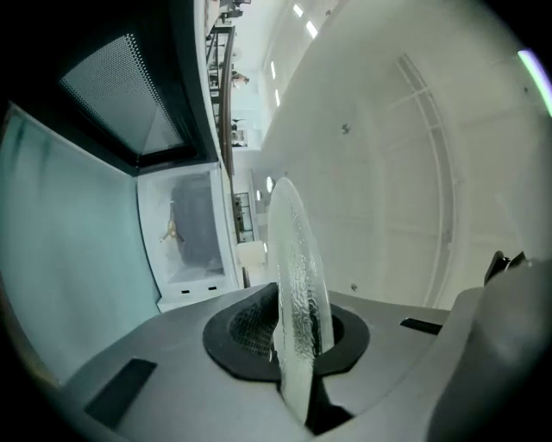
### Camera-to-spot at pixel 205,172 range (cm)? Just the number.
30

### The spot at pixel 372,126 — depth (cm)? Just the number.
185

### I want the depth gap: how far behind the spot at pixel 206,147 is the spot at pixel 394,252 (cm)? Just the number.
166

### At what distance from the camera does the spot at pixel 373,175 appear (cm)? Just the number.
213

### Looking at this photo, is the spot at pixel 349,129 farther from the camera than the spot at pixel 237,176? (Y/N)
N

